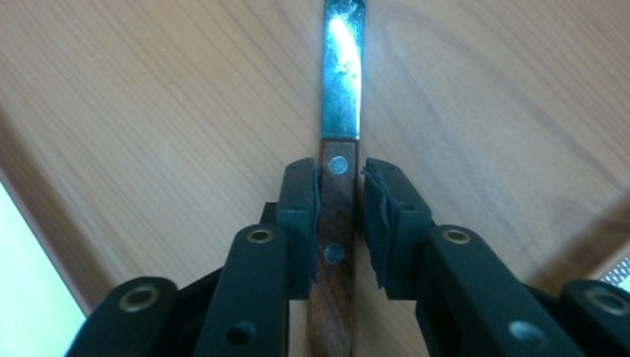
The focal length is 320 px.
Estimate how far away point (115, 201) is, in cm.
11.4
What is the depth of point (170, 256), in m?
0.111
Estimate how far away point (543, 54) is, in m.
0.116
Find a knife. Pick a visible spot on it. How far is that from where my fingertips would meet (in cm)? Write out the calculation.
Where the fingertips would meet: at (339, 203), depth ≈ 11.2 cm
Knife: at (339, 134), depth ≈ 9.7 cm
Ahead = object depth − fingertip depth = 9.7 − 11.2 = -1.5 cm
Right of the fingertips ≈ -0.1 cm
Down from the fingertips ≈ -2.2 cm
Distance = √(ahead² + right² + down²) = √((-1.5)² + (-0.1)² + (-2.2)²) = 2.7 cm
